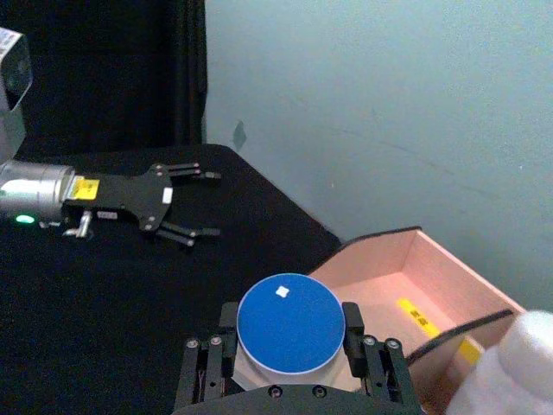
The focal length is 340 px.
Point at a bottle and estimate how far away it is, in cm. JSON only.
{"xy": [510, 382], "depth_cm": 16.9}
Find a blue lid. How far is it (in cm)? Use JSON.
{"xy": [290, 316], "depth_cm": 15.1}
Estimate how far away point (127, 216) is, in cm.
33.6
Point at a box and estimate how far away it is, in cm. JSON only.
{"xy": [413, 291], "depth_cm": 34.1}
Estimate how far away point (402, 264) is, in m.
0.359
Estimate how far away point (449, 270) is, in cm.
30.8
